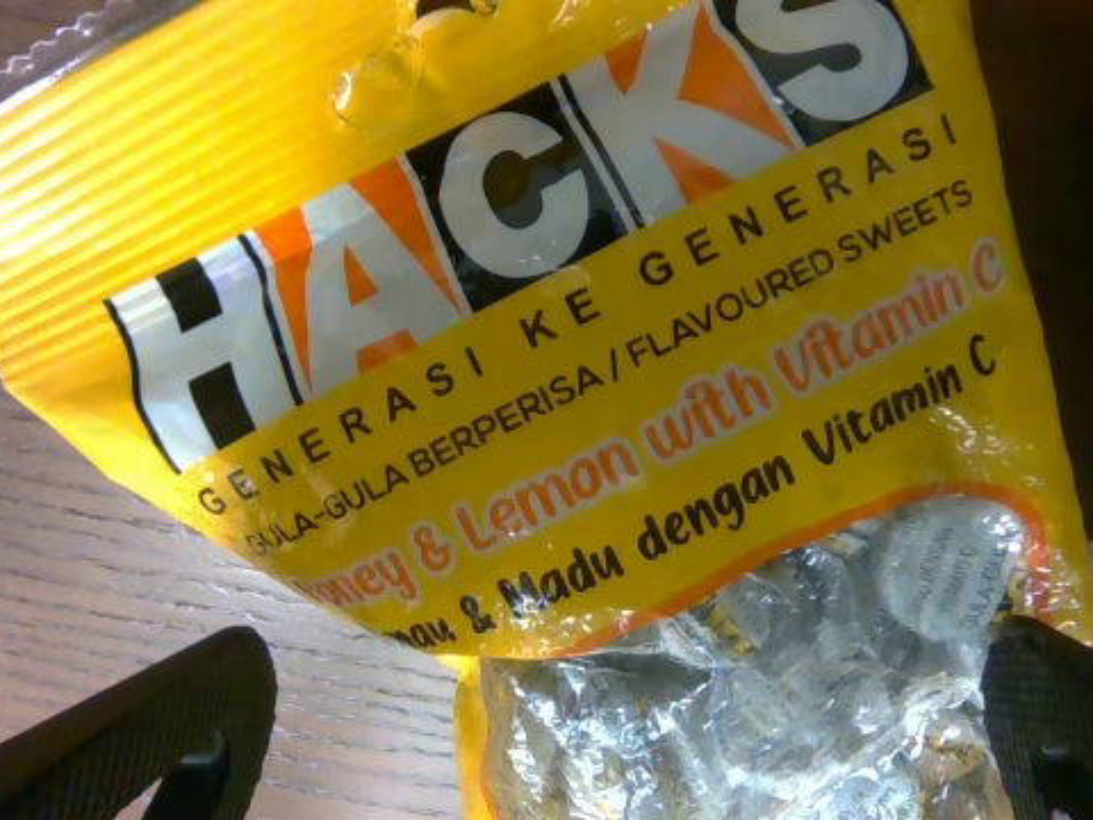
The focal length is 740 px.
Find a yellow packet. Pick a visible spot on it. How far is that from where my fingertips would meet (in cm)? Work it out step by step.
Where the fingertips would meet: at (620, 678), depth ≈ 9.5 cm
Yellow packet: at (515, 297), depth ≈ 7.5 cm
Forward = object depth - fingertip depth = 7.5 - 9.5 = -2.0 cm
Right of the fingertips ≈ -1.1 cm
Down from the fingertips ≈ -4.6 cm
Straight-line distance = √(forward² + right² + down²) = √((-2.0)² + (-1.1)² + (-4.6)²) = 5.1 cm
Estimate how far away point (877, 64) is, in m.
0.075
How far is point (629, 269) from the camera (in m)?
0.075
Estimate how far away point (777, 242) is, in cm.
7.6
